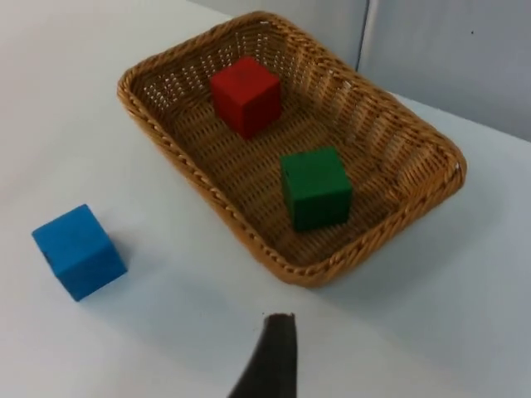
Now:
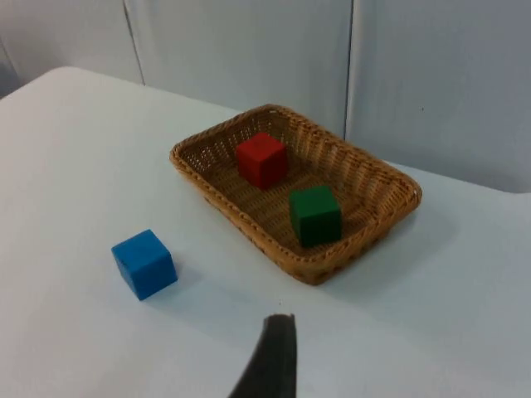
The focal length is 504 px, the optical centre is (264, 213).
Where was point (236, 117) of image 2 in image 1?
[213, 29]
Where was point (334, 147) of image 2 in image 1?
[346, 84]
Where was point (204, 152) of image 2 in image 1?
[168, 80]
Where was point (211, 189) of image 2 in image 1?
[172, 146]
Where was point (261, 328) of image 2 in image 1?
[237, 350]
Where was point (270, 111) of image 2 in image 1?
[261, 22]
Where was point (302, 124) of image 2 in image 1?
[303, 46]
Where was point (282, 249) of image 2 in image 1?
[268, 251]
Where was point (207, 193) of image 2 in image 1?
[167, 152]
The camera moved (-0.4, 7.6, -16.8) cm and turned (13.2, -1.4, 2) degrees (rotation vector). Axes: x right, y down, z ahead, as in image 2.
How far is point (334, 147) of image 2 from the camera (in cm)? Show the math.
Match in image 1: (346, 84)
Lens distortion: small
Corrected for the turn = (346, 84) rotated by (-13.2, 1.4, -2) degrees = (353, 200)
Parallax in y = 200 - 147 = 53 px
Pixels from centre = 200 - 213 = -13 px
Depth = (focal length × move down - pixels from centre × move ahead) / parallax = (504 × 7.6 - (-13) × (-16.8)) / 53 = (3830.4 - 218.4) / 53 = 3612 / 53 = 68.2 cm
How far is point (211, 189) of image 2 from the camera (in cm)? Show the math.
Match in image 1: (172, 146)
Lens distortion: small
Corrected for the turn = (172, 146) rotated by (-13.2, 1.4, -2) degrees = (185, 266)
Parallax in y = 266 - 189 = 77 px
Pixels from centre = 266 - 213 = 53 px
Depth = (focal length × move down - pixels from centre × move ahead) / parallax = (504 × 7.6 - 53 × (-16.8)) / 77 = (3830.4 - (-890.4)) / 77 = 4720.8 / 77 = 61.3 cm
